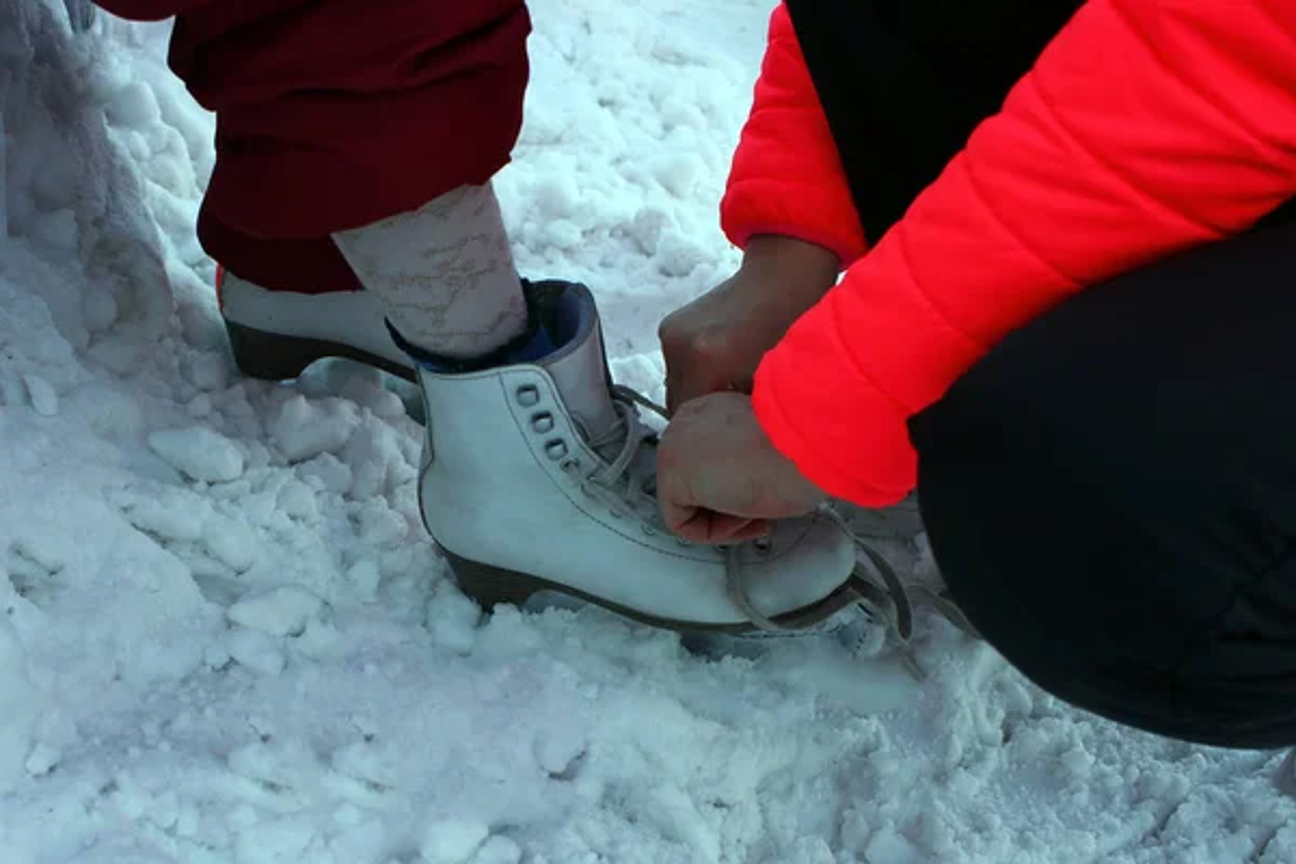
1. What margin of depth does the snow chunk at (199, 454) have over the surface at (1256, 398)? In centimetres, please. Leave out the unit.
34.3
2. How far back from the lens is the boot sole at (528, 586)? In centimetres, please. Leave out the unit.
119.3
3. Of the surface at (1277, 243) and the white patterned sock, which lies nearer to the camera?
surface at (1277, 243)
